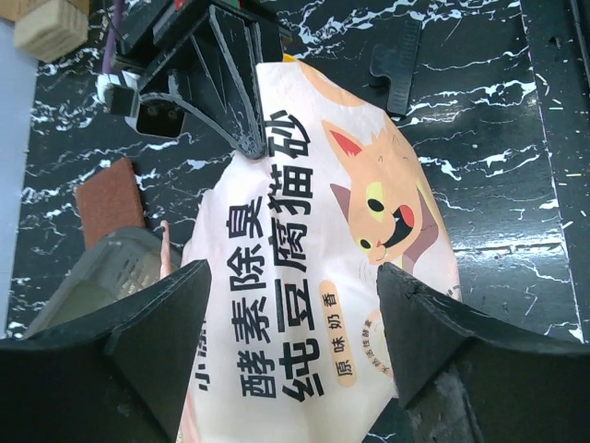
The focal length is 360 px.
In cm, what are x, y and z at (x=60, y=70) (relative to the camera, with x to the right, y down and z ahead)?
(-39.0, -25.5, 58.8)

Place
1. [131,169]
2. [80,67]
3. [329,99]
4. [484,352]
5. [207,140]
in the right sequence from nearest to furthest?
1. [484,352]
2. [329,99]
3. [207,140]
4. [131,169]
5. [80,67]

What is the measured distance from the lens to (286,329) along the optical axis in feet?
0.549

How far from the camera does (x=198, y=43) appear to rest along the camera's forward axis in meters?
0.201

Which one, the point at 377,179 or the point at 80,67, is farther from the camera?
the point at 80,67

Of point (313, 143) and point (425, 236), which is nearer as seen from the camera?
point (313, 143)

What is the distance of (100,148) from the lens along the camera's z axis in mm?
515

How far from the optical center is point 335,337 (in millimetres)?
184

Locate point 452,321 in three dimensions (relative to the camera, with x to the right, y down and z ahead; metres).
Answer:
(0.038, 0.023, 0.087)

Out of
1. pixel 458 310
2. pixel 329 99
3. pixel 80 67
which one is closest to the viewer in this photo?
pixel 458 310

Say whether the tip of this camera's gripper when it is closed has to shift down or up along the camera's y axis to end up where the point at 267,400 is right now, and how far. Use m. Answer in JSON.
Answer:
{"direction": "down", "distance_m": 0.063}

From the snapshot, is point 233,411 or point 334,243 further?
point 334,243

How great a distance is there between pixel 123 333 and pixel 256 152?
5.14 inches

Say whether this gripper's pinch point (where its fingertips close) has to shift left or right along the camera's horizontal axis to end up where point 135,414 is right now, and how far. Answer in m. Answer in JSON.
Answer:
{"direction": "left", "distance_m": 0.036}

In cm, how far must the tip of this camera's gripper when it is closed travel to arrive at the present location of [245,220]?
4.8

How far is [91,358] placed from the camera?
65 millimetres

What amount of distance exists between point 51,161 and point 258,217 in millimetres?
528

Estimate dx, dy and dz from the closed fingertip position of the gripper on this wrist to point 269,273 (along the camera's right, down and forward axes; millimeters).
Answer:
(-11, 4, 24)

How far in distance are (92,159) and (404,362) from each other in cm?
54.0

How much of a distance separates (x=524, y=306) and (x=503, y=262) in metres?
0.037

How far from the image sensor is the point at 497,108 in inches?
12.53

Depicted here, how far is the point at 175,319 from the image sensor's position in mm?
109

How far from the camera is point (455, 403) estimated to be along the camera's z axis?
77mm

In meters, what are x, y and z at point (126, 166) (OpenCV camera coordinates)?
(-0.223, -0.077, 0.470)

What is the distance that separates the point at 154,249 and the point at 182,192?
0.118 metres

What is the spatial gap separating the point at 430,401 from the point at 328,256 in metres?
0.109

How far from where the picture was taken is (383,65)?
0.351m
